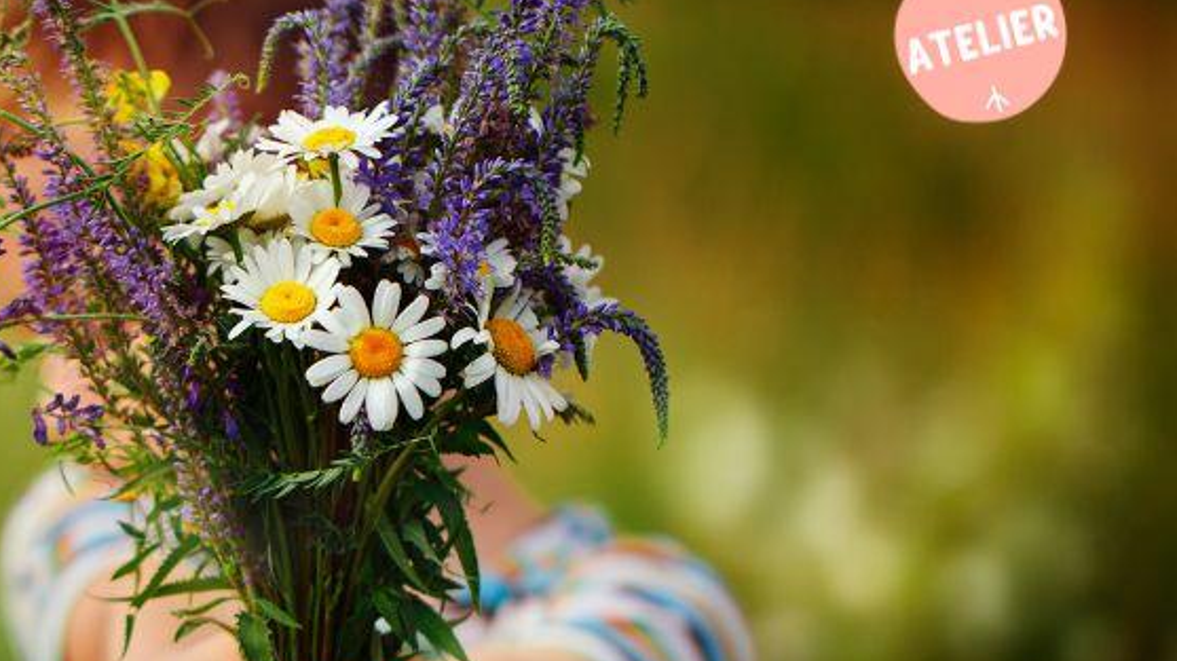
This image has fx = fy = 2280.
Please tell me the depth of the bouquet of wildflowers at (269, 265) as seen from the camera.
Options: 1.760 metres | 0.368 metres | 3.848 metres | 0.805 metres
0.805 metres

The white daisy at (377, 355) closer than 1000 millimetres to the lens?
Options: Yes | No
Yes

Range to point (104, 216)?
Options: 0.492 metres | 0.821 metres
0.821 metres

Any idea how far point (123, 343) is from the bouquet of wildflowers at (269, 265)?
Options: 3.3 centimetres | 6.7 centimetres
6.7 centimetres

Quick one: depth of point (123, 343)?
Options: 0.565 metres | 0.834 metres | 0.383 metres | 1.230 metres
0.834 metres

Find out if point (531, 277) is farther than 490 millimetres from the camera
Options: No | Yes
Yes

